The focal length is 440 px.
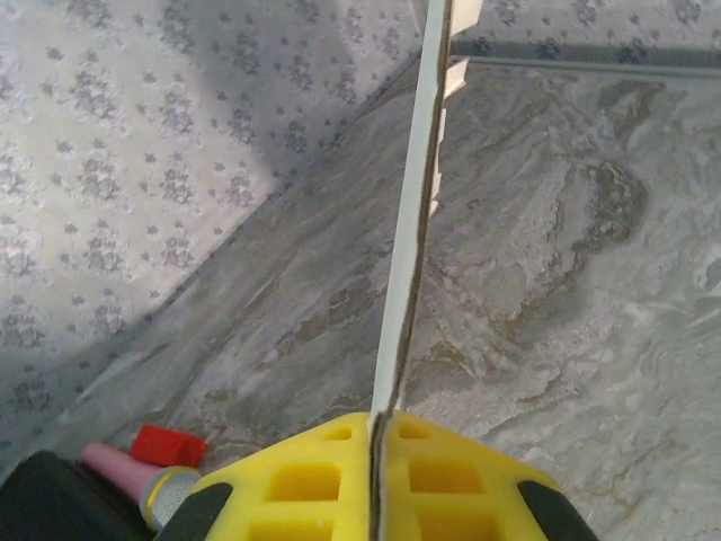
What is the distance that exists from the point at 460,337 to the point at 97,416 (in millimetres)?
418

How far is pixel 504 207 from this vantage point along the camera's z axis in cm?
45.8

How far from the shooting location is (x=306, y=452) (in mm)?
72

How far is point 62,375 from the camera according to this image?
1.723 feet

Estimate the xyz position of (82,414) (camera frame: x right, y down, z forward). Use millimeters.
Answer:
(-330, 167, 510)

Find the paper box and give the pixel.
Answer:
(411, 225)

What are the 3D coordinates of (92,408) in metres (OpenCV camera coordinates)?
(-0.317, 0.160, 0.508)

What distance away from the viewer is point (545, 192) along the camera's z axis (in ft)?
1.48

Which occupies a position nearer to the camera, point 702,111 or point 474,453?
point 474,453

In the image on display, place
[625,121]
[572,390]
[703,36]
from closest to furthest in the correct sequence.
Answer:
[572,390] < [625,121] < [703,36]

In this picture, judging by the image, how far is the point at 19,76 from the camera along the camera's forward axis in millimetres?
408

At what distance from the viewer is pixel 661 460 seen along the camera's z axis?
0.28m

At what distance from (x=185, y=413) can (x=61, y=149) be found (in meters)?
0.30

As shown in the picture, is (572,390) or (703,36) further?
(703,36)

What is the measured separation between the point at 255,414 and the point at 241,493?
0.39m

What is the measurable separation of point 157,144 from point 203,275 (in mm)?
171

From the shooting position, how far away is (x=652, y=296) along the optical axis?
34.6 cm

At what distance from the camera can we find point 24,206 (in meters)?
0.44
